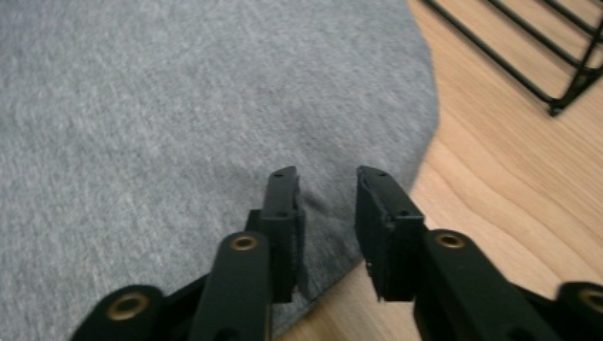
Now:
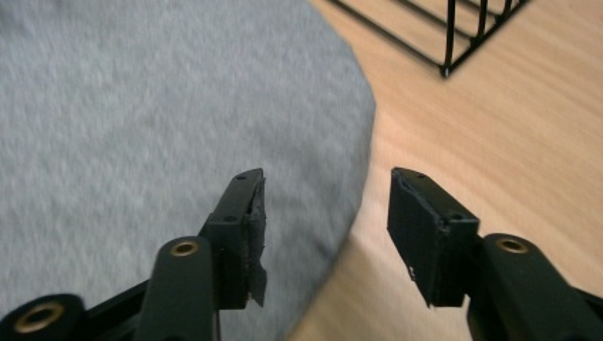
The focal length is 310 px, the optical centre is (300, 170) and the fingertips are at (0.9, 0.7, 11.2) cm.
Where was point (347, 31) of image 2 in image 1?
[436, 36]
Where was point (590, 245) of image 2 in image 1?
out of view
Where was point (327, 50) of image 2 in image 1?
[403, 47]
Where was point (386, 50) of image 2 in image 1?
[486, 70]
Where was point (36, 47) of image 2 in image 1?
out of view
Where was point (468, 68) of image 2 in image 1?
[581, 109]
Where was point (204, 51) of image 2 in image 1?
[270, 10]
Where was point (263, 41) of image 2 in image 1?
[337, 17]
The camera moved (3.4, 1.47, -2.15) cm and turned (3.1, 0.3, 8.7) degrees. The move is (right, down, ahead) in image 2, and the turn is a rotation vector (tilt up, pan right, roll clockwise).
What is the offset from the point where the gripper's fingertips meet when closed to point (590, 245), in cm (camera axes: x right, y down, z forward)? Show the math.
In image 1: out of view, so can't triangulate
Depth ≈ 12.7 cm
Right of the camera = (x - centre x) * depth / focal length = (590 - 300) * 12.7 / 310 = 11.9 cm
Down from the camera = (y - centre y) * depth / focal length = (245 - 170) * 12.7 / 310 = 3.1 cm
From the fingertips = (right, down, depth) - fingertips = (11.9, 3.1, 12.7) - (0.9, 0.7, 11.2) = (11.0, 2.4, 1.5) cm
If I closed now, would that point be between the fingertips? no
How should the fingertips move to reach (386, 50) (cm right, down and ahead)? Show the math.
In image 1: (486, 70)
Lens distortion: small
Corrected for the turn = (486, 70) rotated by (-3.1, -0.3, -8.7) degrees = (465, 62)
Shift in x = 465 - 386 = 79 px
Pixels from centre = 465 - 300 = 165 px
Depth = (focal length * move right - pixels from centre * move ahead) / shift = (310 * 3.4 - 165 * (-2.15)) / 79 = (1054 - (-354.75)) / 79 = 1408.75 / 79 = 17.8 cm
Right of the camera = (x - centre x) * depth / focal length = (386 - 300) * 17.8 / 310 = 4.9 cm
Down from the camera = (y - centre y) * depth / focal length = (50 - 170) * 17.8 / 310 = -6.9 cm
From the fingertips = (right, down, depth) - fingertips = (4.9, -6.9, 17.8) - (0.9, 0.7, 11.2) = (4.0, -7.6, 6.6) cm
If I closed now, would that point be between the fingertips? no
